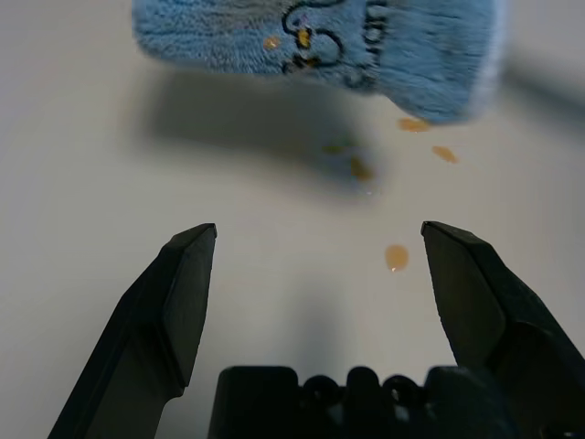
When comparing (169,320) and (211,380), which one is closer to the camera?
(169,320)

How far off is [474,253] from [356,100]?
26.1 centimetres

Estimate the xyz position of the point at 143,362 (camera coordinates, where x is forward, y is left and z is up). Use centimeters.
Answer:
(7.9, 3.3, -3.1)

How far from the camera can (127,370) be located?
7.3 centimetres

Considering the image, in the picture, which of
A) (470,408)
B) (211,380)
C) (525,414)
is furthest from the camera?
(211,380)

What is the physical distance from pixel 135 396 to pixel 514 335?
0.081 meters

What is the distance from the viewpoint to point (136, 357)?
3.01 inches

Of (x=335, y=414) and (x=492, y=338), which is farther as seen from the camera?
(x=492, y=338)

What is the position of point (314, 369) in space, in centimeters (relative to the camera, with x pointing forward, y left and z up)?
(18.4, -1.1, -7.6)

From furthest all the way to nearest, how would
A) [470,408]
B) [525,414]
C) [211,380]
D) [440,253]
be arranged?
[211,380] → [440,253] → [525,414] → [470,408]

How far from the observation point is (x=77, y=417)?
0.198 feet

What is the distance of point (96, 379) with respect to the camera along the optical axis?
0.066 metres

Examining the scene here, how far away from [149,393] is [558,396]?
83 mm

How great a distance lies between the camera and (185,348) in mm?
91

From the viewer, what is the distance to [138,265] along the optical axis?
20.5 centimetres

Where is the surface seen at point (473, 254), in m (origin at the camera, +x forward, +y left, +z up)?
(0.095, -0.048, -0.009)

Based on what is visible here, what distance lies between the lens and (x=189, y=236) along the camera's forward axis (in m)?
0.109

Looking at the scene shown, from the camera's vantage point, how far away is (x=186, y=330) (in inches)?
3.67

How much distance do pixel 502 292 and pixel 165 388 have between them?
0.271ft

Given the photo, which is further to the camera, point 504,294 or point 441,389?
point 504,294

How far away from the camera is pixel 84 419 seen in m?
0.060

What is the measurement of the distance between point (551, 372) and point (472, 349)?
21 mm
